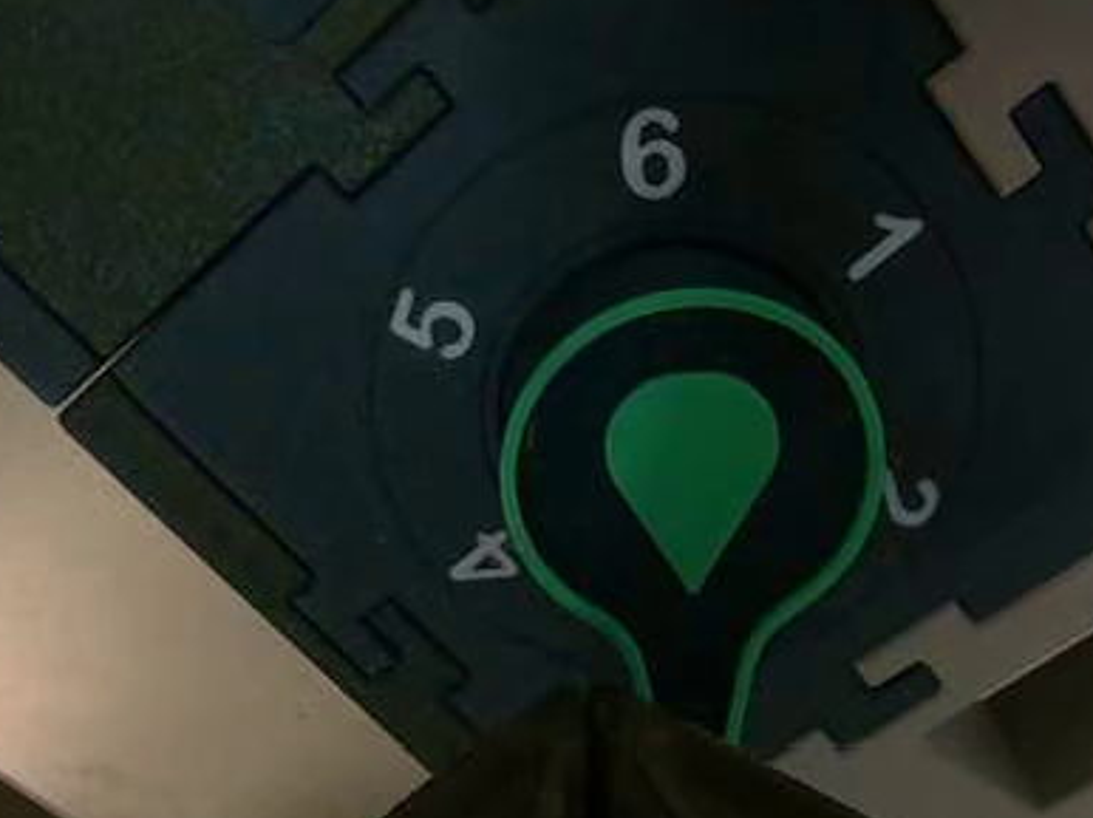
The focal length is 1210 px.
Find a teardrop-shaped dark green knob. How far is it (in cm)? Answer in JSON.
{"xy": [697, 479], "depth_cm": 12.9}
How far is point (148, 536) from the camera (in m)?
0.257
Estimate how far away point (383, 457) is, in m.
0.153
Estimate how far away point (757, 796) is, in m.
0.102
